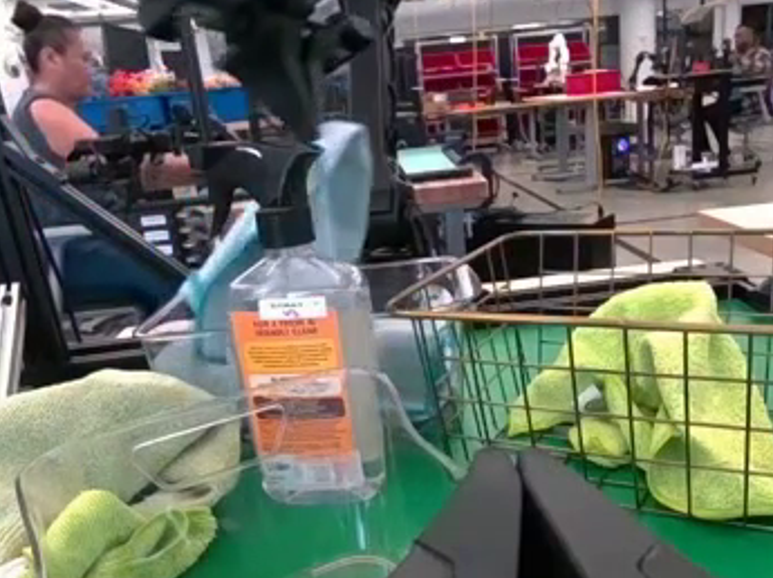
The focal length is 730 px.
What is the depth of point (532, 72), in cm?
485.1
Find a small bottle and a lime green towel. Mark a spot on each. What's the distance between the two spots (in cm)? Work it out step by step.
Small bottle: at (299, 299), depth ≈ 41.0 cm
Lime green towel: at (119, 552), depth ≈ 35.1 cm
Gap across the image ≈ 15.0 cm
Depth gap = 41.0 - 35.1 = 5.9 cm
Distance = √(gap across the image² + depth gap²) = √(15.0² + 5.9²) = 16.1 cm
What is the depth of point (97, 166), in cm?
196.8
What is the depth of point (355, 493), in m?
0.458
